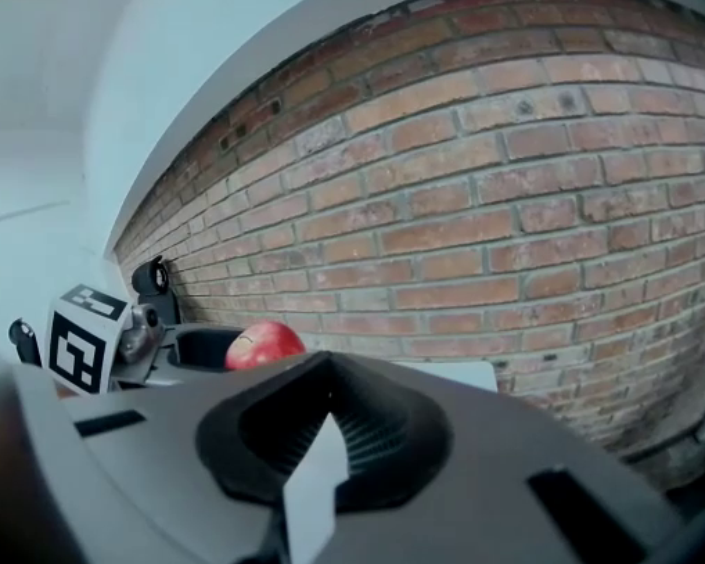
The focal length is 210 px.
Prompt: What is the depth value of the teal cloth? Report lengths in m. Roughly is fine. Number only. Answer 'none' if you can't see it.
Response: none

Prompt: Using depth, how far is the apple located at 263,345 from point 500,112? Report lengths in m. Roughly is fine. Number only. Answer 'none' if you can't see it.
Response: 0.44

